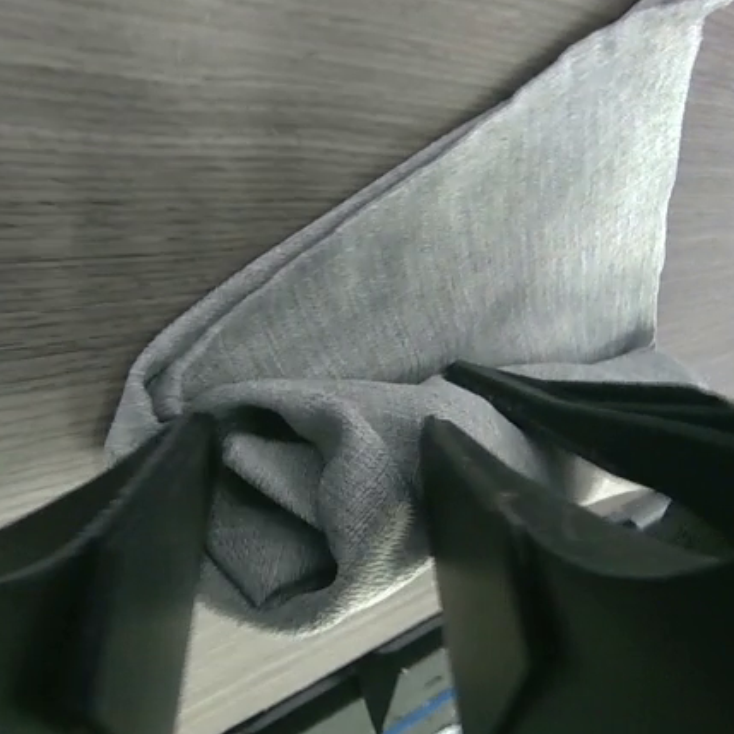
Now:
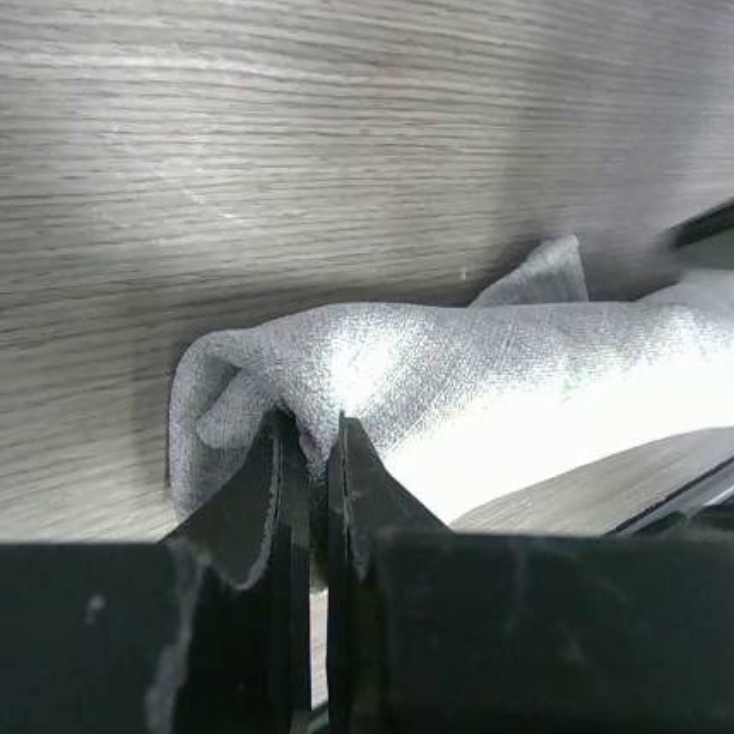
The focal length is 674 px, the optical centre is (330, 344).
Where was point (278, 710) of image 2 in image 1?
on the gripper
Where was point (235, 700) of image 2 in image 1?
on the gripper
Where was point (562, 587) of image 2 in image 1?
on the gripper
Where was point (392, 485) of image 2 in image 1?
on the gripper
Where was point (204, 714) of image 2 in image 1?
on the gripper
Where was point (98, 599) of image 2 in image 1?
on the gripper
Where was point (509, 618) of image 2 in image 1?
on the gripper
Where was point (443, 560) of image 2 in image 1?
on the gripper
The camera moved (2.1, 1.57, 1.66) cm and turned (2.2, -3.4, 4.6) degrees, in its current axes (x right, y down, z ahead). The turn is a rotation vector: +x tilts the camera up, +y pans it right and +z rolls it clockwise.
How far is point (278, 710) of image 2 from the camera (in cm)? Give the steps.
In image 1: it moves with the camera, so can't triangulate
Depth ≈ 7.1 cm
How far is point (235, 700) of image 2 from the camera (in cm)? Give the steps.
In image 1: it moves with the camera, so can't triangulate
Depth ≈ 5.5 cm
